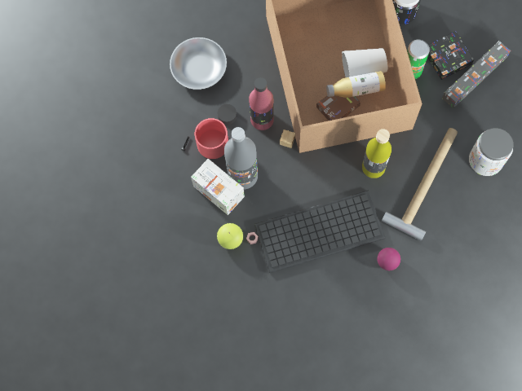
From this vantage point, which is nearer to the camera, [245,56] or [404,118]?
[404,118]

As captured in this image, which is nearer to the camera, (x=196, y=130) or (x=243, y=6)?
(x=196, y=130)

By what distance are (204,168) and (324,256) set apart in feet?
1.206

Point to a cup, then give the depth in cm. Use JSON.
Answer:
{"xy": [364, 62], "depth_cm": 239.6}

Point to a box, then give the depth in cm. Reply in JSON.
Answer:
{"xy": [475, 74], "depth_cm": 242.6}

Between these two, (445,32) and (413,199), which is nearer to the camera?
(413,199)

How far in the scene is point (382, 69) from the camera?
2.416 m

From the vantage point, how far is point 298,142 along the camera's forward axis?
2.362 meters

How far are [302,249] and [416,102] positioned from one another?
1.499ft

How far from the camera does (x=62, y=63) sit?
8.212 feet

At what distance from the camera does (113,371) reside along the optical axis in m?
2.261

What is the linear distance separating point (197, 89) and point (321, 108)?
1.067ft

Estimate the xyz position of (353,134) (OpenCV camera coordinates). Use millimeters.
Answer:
(234, -153, 2372)

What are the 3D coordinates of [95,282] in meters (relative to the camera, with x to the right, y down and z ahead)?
(-0.411, 0.215, 2.327)

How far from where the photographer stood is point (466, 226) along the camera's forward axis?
2350 millimetres

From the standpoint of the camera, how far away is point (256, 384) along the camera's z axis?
7.370 feet

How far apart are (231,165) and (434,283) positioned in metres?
0.578

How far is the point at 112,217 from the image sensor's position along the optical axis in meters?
2.375

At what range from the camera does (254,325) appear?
2288 millimetres
